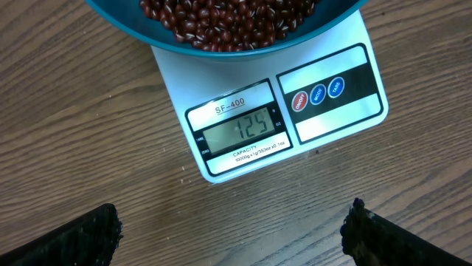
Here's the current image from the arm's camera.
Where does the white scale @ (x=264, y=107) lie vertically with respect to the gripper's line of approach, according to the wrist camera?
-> 0.4 inches up
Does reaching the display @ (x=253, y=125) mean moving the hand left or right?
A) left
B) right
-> B) right
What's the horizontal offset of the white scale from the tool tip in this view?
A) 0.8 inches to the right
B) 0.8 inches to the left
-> A) 0.8 inches to the right
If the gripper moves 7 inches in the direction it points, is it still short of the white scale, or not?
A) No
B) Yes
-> A) No
